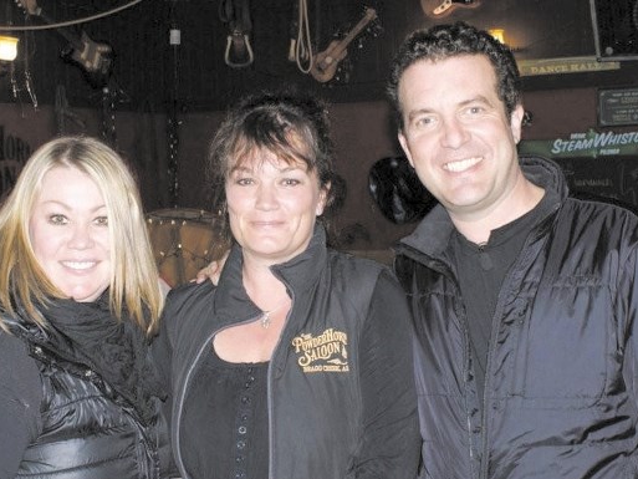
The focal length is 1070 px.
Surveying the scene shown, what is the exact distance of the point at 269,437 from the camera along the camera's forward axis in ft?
7.56

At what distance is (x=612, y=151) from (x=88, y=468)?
728 cm

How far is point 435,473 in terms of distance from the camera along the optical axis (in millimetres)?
2239

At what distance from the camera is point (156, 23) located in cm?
1057

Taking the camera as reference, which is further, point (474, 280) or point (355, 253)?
point (355, 253)

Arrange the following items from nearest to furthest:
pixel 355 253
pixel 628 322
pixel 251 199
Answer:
pixel 628 322 < pixel 251 199 < pixel 355 253

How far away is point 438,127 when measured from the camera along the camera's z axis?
231cm

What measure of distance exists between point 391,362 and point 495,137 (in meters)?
0.54

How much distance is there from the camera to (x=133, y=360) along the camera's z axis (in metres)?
2.37

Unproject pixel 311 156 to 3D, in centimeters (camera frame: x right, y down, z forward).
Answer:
(-2, -20, 254)

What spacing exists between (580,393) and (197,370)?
0.87 metres

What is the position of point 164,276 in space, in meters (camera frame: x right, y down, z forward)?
(-1.07, 0.26, 7.40)

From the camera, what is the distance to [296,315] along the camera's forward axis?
95.1 inches

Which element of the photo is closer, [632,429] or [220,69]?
[632,429]

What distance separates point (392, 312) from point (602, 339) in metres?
0.50

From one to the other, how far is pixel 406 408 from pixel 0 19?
7.28 metres

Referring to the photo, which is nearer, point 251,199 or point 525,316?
point 525,316

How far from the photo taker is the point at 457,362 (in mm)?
2196

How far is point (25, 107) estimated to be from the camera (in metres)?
9.13

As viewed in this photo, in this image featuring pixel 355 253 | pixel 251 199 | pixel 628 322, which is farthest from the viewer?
pixel 355 253

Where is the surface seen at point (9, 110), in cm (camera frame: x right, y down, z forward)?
(-260, -108, 892)

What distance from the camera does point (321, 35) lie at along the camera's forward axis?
398 inches

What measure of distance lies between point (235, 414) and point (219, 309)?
288 millimetres
